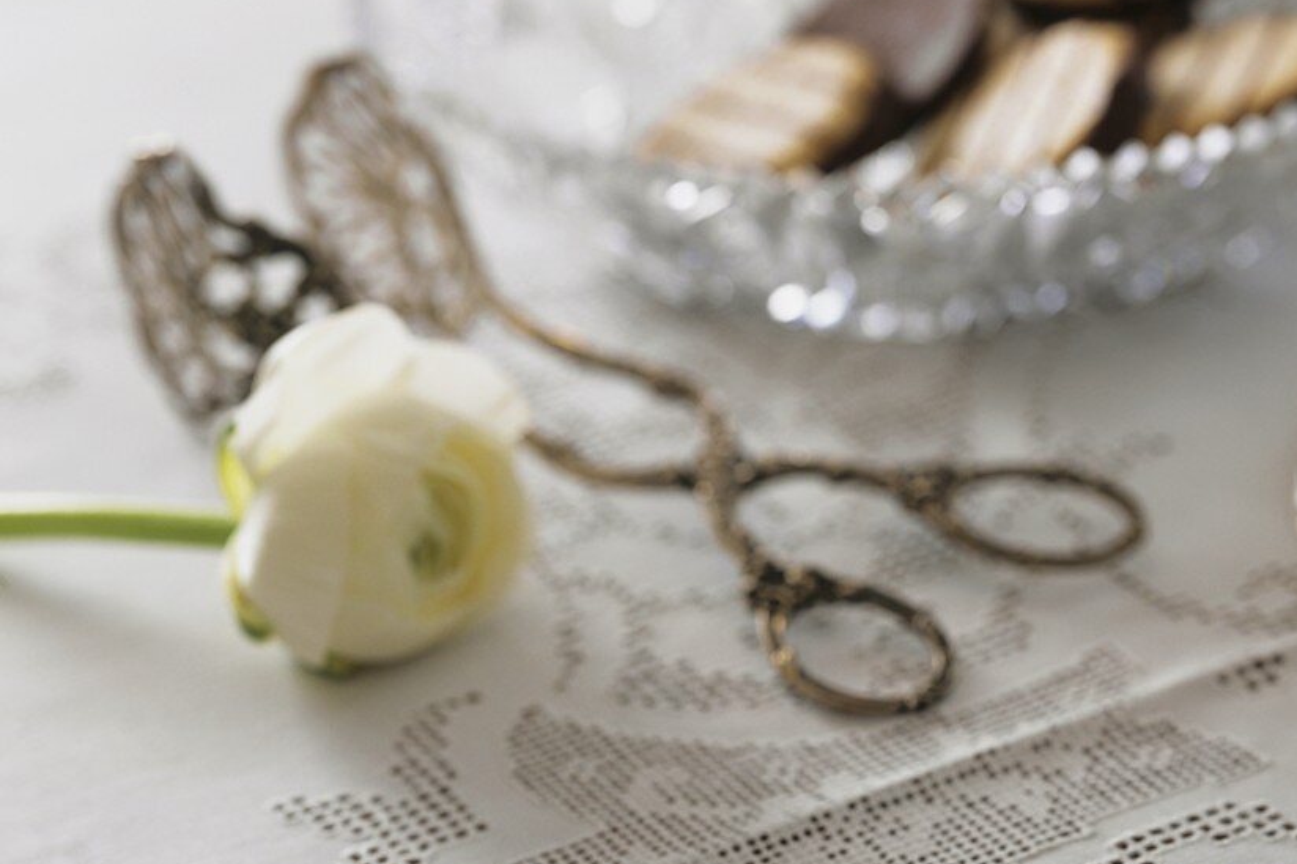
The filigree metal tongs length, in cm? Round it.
Around 16 cm
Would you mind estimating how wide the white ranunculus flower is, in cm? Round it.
Around 5 cm
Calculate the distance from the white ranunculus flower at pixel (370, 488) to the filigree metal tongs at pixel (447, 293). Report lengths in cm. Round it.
Around 10 cm
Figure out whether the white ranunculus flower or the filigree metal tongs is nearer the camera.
The white ranunculus flower
